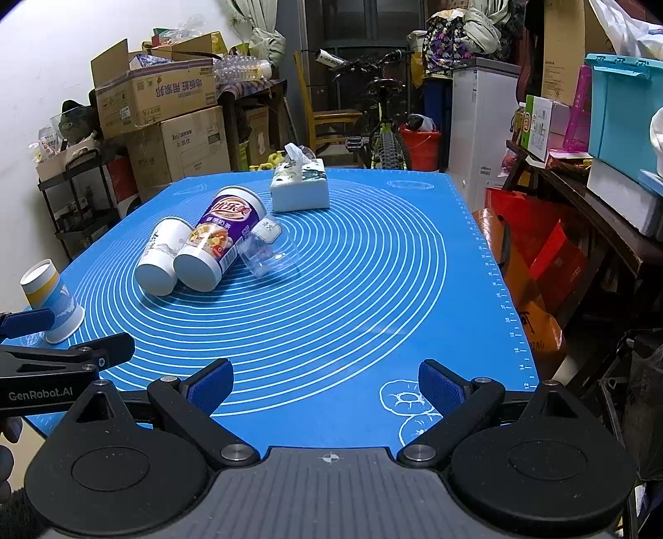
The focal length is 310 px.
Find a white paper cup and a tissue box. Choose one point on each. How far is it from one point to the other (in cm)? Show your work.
White paper cup: pixel (160, 259), depth ~ 29.0 cm
Tissue box: pixel (301, 187), depth ~ 44.2 cm
Gap across the image ~ 18.2 cm
Depth gap = 44.2 - 29.0 = 15.2 cm
Straight-line distance = sqrt(gap across the image**2 + depth gap**2) = sqrt(18.2**2 + 15.2**2) = 23.7 cm
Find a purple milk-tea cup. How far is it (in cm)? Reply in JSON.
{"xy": [220, 245], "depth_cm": 30.2}
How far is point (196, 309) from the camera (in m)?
0.294
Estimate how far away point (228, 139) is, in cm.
127.5
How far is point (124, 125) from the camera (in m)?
0.775
